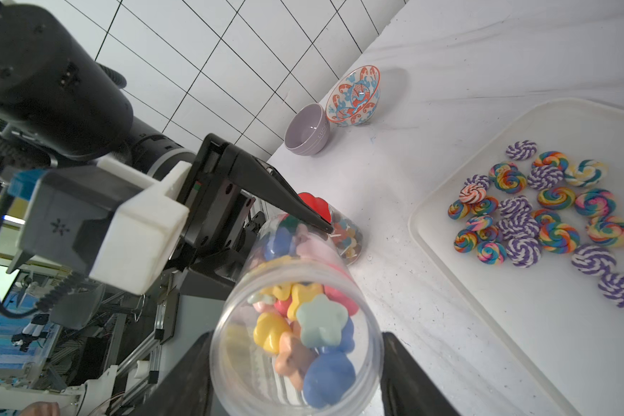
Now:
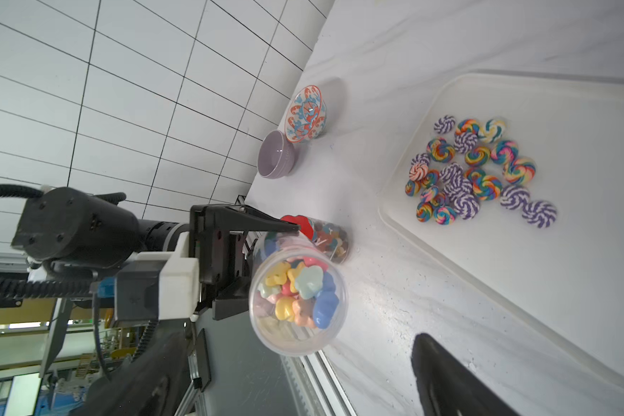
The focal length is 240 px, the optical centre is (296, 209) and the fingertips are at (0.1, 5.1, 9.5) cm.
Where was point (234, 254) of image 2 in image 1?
[235, 218]
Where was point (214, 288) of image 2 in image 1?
[193, 251]
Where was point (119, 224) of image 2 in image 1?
[102, 101]
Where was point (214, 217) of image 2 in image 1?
[233, 163]
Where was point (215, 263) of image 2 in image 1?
[208, 222]
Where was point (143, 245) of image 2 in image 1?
[127, 152]
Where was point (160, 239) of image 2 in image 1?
[151, 155]
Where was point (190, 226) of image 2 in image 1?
[197, 158]
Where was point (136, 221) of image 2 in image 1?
[130, 115]
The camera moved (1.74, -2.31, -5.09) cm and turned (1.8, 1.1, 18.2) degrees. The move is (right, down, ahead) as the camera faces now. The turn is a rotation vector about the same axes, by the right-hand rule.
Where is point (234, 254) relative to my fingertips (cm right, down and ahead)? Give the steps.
Match in image 1: (235, 218)
Lens distortion: small, but non-square pixels can throw off triangulation
Depth: about 26.2 cm
Right of the camera: about -6.8 cm
Down from the camera: about 4.5 cm
From the fingertips = (right, down, depth) - fingertips = (-6.8, 4.5, 26.2) - (0.1, 5.1, 9.5) = (-6.9, -0.6, 16.7) cm
Between the fingers? no
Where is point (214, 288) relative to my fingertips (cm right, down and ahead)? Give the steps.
Match in image 1: (193, 251)
Lens distortion: small, but non-square pixels can throw off triangulation
Depth: about 23.7 cm
Right of the camera: about -8.2 cm
Down from the camera: about 7.3 cm
From the fingertips = (right, down, depth) - fingertips = (-8.2, 7.3, 23.7) - (0.1, 5.1, 9.5) = (-8.3, 2.2, 14.2) cm
Between the fingers? no
